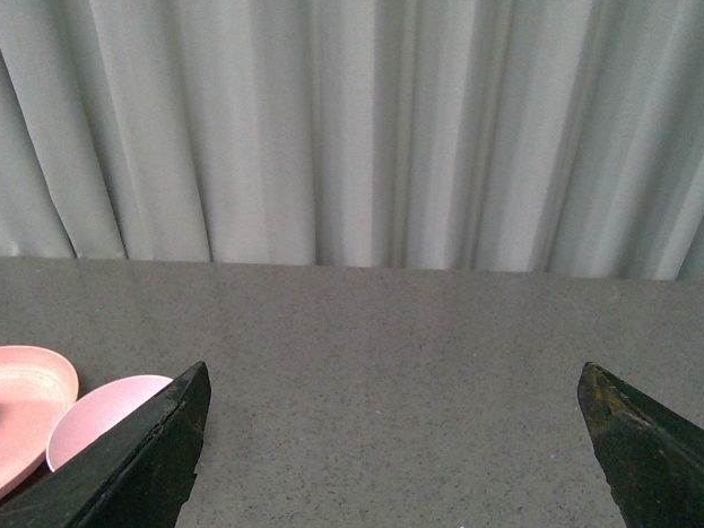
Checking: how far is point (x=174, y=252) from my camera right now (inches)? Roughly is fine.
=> 29 inches
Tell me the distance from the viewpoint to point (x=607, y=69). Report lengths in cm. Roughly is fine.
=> 61 centimeters
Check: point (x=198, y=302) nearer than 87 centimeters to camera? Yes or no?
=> yes
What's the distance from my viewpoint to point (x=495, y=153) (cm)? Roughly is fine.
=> 68 centimeters
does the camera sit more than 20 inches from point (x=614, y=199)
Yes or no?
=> yes
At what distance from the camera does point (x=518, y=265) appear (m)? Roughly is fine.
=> 0.74 meters
